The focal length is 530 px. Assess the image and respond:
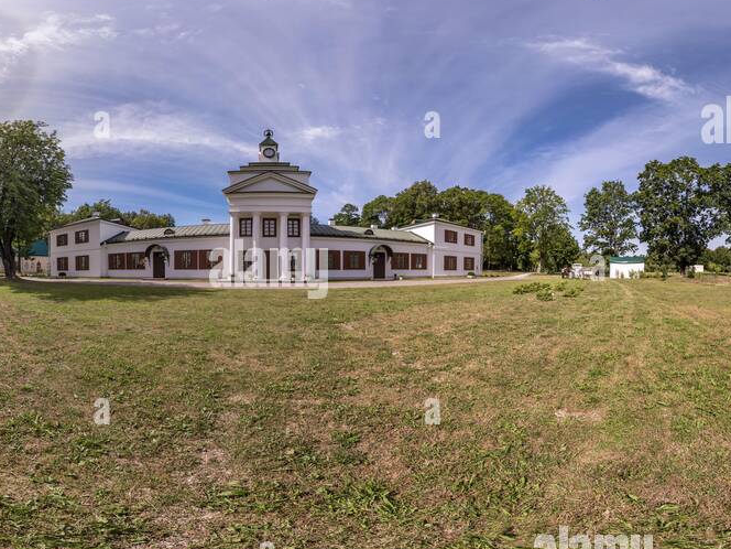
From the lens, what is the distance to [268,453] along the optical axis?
6.50 metres

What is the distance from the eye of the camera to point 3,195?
69.3 feet

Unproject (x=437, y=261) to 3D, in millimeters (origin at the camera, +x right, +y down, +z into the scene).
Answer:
(5416, -858, 45720)

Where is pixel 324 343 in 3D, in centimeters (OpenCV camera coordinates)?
(-99, 154, 1164)

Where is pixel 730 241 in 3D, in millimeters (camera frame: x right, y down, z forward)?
(23045, -1807, 39933)

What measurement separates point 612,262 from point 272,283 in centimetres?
3662

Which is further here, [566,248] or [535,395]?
[566,248]

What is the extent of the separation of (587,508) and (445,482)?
139cm

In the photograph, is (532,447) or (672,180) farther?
(672,180)

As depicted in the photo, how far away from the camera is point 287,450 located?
21.8 feet

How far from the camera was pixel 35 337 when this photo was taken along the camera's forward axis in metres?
11.0

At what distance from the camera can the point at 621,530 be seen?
5363mm

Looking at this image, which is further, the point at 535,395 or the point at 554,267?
the point at 554,267

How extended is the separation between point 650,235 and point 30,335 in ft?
155

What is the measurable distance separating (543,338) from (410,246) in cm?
3146

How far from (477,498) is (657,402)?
4186 mm

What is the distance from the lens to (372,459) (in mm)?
6565

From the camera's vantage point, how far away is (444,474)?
6296 mm

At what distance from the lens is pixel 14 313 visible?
13.8m

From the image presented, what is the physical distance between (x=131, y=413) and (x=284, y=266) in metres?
23.8

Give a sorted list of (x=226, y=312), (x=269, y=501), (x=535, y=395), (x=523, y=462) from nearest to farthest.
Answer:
(x=269, y=501) → (x=523, y=462) → (x=535, y=395) → (x=226, y=312)

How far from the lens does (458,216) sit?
60025mm

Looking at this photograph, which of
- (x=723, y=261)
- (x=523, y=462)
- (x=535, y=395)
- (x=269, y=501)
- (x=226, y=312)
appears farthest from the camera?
(x=723, y=261)
